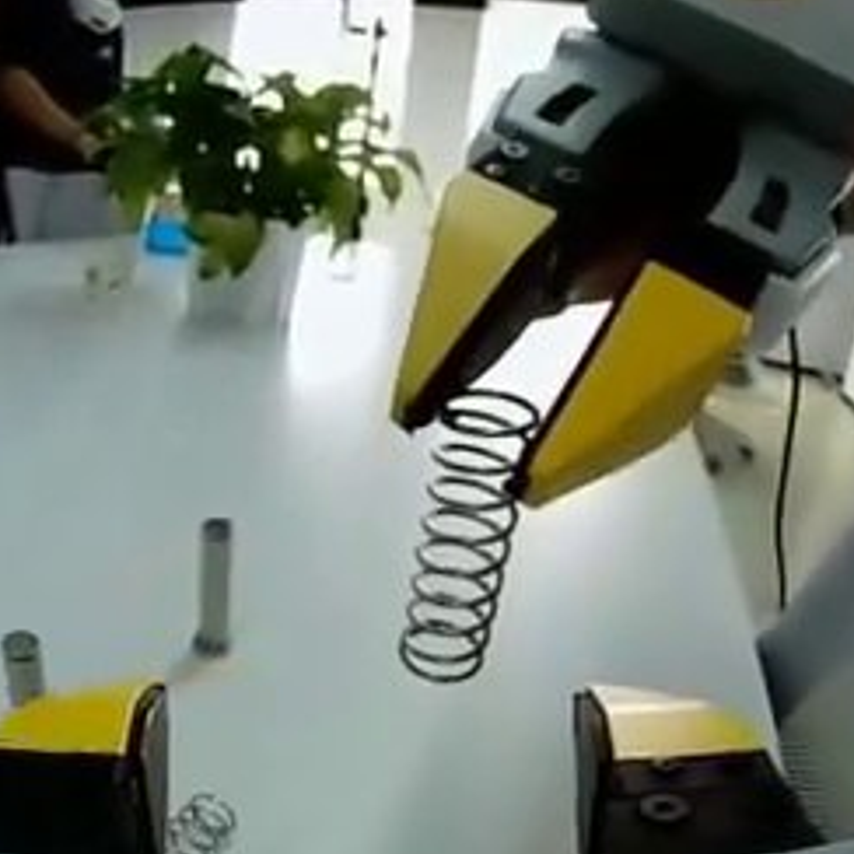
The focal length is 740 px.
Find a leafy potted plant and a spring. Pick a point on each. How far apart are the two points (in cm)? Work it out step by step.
Leafy potted plant: pixel (271, 159), depth ≈ 75.9 cm
Spring: pixel (201, 831), depth ≈ 19.1 cm
Difference in the image plane ≈ 36.6 cm
Depth difference = 75.9 - 19.1 = 56.8 cm
Total distance = √(difference in the image plane² + depth difference²) = √(36.6² + 56.8²) = 67.6 cm
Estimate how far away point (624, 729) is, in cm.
8.9
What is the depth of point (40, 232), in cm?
140.2
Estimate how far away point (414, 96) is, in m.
4.26
